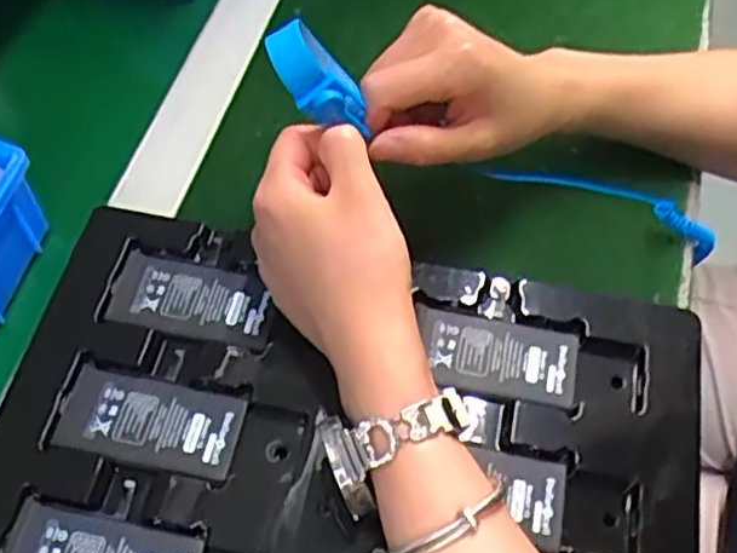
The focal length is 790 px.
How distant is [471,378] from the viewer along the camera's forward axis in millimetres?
393

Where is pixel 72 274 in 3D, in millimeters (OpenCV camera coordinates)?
(-159, -1, 419)

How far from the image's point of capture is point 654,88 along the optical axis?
46.4 centimetres

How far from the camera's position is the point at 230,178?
48.6 cm

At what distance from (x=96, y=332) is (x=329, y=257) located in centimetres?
13.9

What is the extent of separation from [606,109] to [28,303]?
34.6cm

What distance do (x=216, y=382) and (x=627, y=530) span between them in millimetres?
208

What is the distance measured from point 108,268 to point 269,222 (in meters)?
0.116

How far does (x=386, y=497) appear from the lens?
313 mm

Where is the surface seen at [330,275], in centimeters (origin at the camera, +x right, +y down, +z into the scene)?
(-1.6, -0.1, 34.4)

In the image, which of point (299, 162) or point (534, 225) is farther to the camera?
point (534, 225)

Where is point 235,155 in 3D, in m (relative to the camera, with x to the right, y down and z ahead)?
(-0.084, -0.076, 0.497)

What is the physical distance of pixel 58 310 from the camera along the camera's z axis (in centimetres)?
40.8

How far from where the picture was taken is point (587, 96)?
441mm

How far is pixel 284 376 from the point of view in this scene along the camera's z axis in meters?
0.389

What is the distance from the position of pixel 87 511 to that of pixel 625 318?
0.912ft

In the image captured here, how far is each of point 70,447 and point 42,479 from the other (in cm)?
1.9

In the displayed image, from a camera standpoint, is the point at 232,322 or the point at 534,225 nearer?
the point at 232,322

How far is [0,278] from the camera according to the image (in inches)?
16.59

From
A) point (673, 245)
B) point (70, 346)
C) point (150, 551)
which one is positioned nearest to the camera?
point (150, 551)

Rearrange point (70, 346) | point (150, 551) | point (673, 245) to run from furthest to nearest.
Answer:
point (673, 245) > point (70, 346) > point (150, 551)

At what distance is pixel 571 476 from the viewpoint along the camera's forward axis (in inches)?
14.79

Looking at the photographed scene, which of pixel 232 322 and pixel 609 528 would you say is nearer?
pixel 609 528
